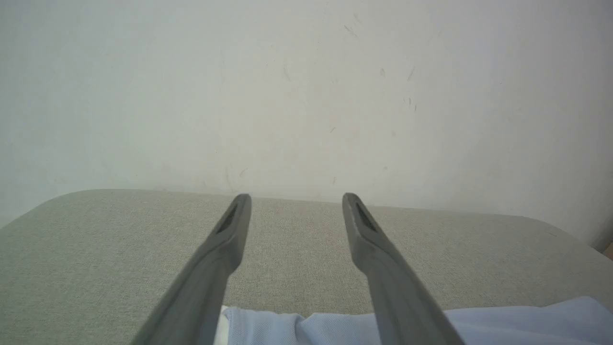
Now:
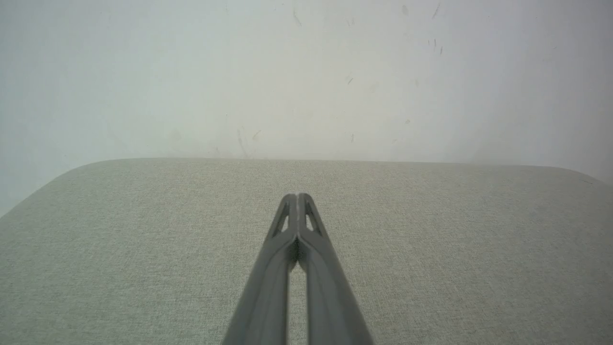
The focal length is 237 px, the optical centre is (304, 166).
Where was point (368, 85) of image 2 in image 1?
[349, 133]
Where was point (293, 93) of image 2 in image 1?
[280, 136]
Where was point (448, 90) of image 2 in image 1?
[423, 142]
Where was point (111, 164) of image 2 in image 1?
[97, 195]
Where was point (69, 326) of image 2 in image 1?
out of view
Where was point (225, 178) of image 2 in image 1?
[205, 217]
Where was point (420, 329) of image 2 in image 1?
out of view
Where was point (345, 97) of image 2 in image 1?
[328, 143]
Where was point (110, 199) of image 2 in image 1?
[91, 232]
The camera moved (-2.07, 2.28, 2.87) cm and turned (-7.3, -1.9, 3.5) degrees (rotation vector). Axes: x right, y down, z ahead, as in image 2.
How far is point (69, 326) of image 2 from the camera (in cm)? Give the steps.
In image 1: out of view, so can't triangulate
Depth by eye ≈ 17.1 cm
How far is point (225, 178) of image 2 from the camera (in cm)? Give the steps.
In image 1: (205, 217)
Lens distortion: small
Corrected for the turn = (205, 217) rotated by (7.3, 1.9, -3.5) degrees = (218, 191)
Parallax in y = 191 − 178 = 13 px
Pixels from centre = 191 − 166 = 25 px
Depth = (focal length × move down − pixels from centre × move ahead) ÷ parallax = (237 × 2.28 − 25 × 2.87) ÷ 13 = (540.36 − 71.75) ÷ 13 = 468.61 ÷ 13 = 36.0 cm
